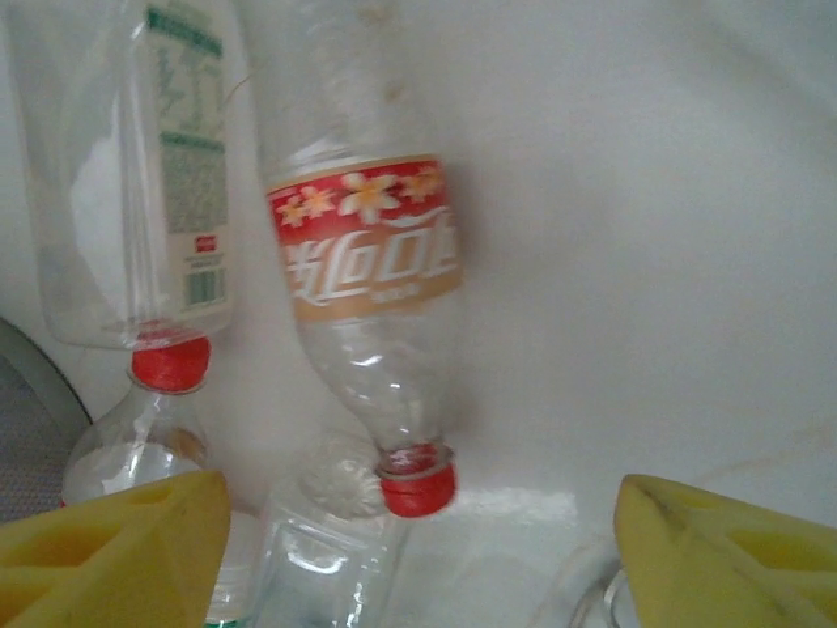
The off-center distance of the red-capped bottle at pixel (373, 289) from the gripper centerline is 15 mm left.
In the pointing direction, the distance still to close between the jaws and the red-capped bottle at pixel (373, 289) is 75 mm.
